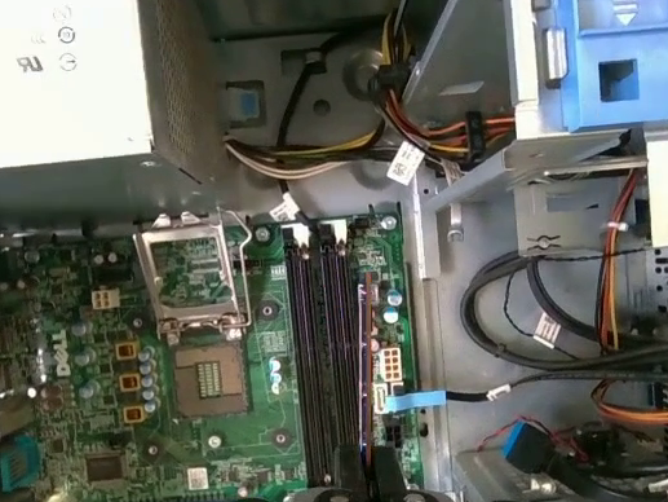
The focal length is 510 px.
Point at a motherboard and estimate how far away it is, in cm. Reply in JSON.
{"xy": [163, 369], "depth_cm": 29.5}
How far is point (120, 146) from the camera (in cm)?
14.8
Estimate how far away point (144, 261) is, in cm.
27.0
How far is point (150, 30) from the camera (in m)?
0.157
